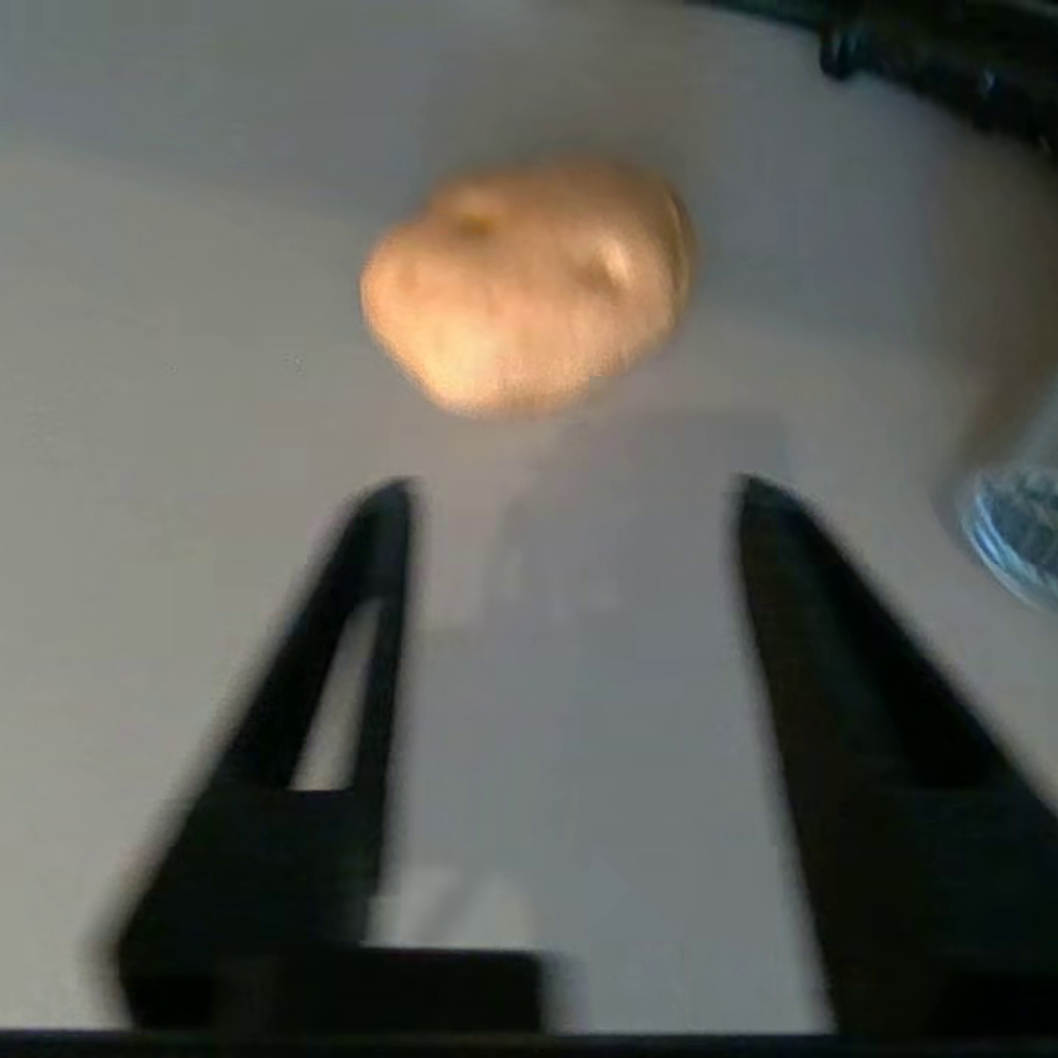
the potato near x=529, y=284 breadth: 8.9 cm
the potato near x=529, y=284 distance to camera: 24.2 cm
